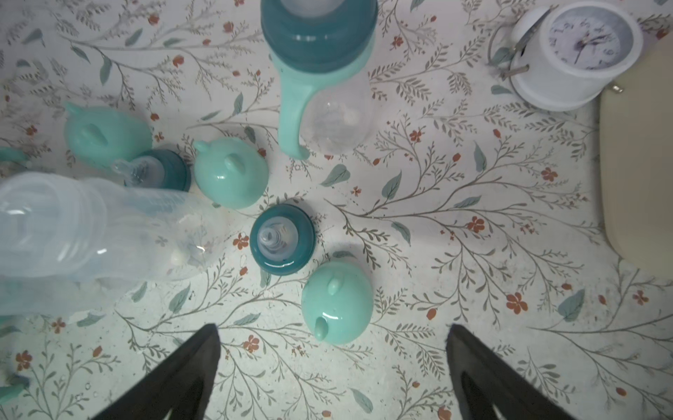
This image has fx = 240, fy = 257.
how much left or right till im lined up with the loose collar
A rough figure will do. Reply in plain English.
It comes to 5 cm left.
How much does the wrist need to advance for the fingertips to be even with the loose collar? A rough figure will do. Reply in plain English.
13 cm from the fingertips.
What's the remaining forward stroke to the mint cap? A rough figure will do. Reply in plain English.
7 cm in the pointing direction.
